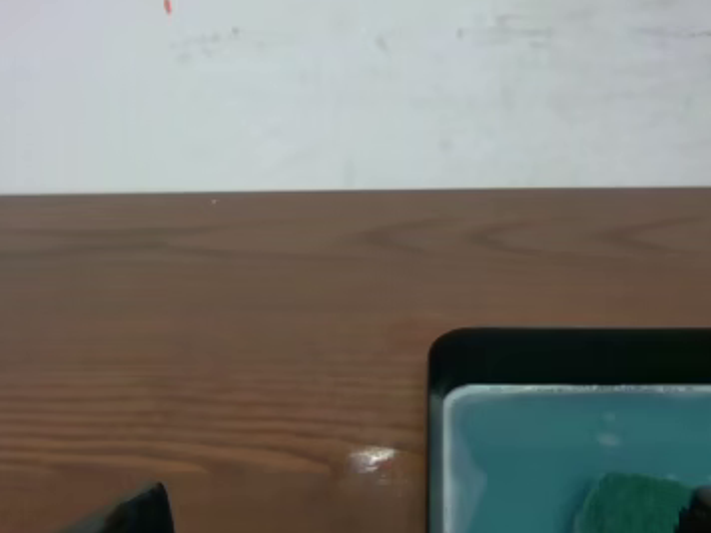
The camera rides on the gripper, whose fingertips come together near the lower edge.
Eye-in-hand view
Q: How far does the camera sit from the green scouring sponge?
a. 0.12 m b. 0.25 m
A: b. 0.25 m
Q: My fingers vs the green scouring sponge: how far apart, left to right?
a. left: 0.08 m b. right: 0.08 m
A: b. right: 0.08 m
